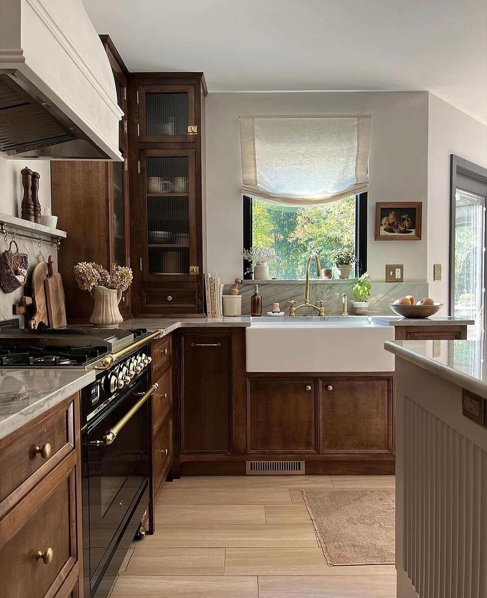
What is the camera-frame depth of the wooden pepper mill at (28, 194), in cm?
243.6
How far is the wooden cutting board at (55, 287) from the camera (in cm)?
270.7
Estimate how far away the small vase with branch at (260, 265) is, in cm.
383.2
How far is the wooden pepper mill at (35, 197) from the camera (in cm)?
249.8
